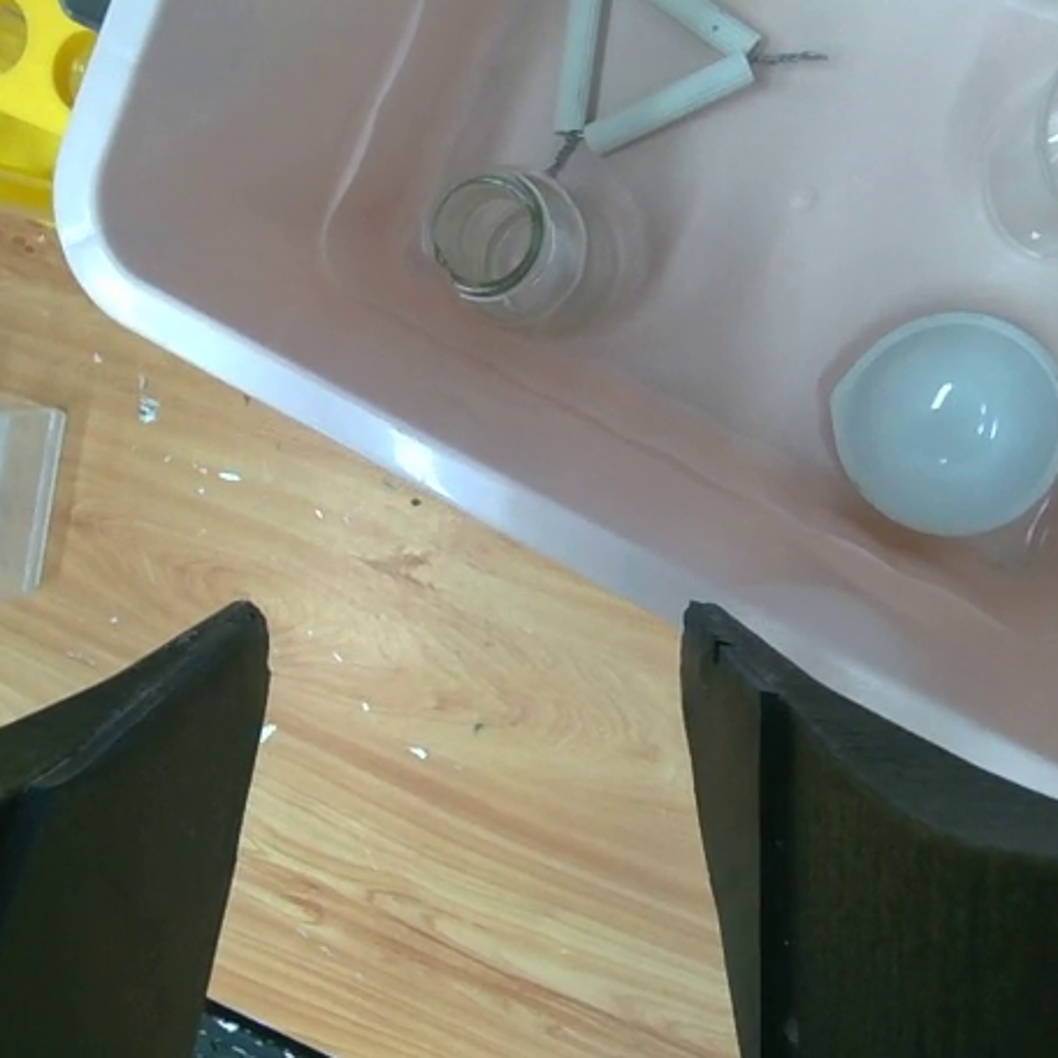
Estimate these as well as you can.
**The small white round dish at pixel (950, 402) — how wide is it in reality?**
65 mm

**Please tell me the depth of the small white round dish at pixel (950, 402) as seen from the camera.**
That's 295 mm.

